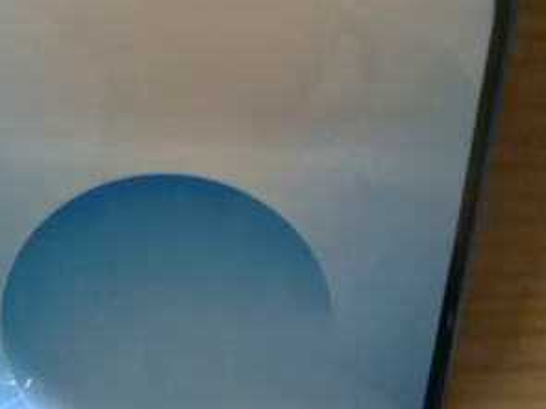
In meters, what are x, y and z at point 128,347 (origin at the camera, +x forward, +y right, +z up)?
(0.076, -0.019, -0.019)

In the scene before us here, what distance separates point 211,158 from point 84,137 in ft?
0.05

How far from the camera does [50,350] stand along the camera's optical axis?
75mm

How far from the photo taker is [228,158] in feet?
0.23

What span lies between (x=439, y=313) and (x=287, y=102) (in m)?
0.03

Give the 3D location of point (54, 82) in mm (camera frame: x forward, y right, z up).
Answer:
(65, -24, 14)

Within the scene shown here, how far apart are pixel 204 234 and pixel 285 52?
0.91 inches

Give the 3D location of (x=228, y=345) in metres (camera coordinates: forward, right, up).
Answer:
(0.078, -0.006, -0.019)

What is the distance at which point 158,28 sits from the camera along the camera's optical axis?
65 millimetres

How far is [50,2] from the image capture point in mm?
63

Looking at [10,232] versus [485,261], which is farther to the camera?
[485,261]

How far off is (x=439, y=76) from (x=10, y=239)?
54mm

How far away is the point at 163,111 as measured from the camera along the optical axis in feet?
0.22

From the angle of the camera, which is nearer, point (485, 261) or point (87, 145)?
point (87, 145)

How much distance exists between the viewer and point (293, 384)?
0.268 ft

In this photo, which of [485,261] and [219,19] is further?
[485,261]

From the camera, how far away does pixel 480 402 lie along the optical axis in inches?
3.84

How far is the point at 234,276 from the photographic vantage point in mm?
76

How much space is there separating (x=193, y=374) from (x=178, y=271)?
0.01 m

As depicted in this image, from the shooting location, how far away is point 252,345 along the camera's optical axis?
0.08 m

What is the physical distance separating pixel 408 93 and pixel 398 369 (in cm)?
3.6
